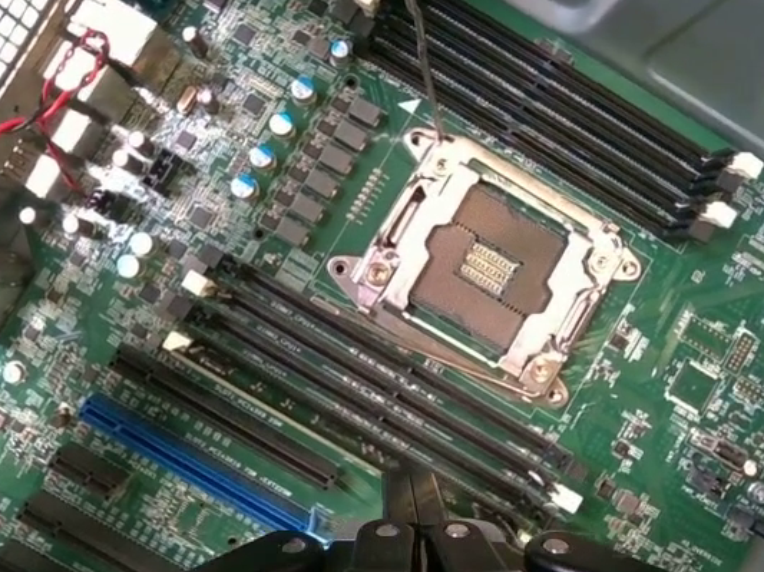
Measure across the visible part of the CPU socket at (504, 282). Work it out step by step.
Real span ≈ 8.4 cm
Edge pixels: (388, 215), (584, 329)
Apparent span = √((584 − 388)² + (329 − 215)²) = 227 px
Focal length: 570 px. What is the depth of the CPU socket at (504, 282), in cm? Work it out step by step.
Depth = focal length × real span ÷ apparent span = 570 × 8.4 ÷ 227 = 21.1 cm
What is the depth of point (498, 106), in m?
0.212
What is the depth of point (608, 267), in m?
0.210
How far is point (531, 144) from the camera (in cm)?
21.0
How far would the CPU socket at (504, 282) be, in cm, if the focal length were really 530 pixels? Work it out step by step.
Depth = focal length × real span ÷ apparent span = 530 × 8.4 ÷ 227 = 19.6 cm
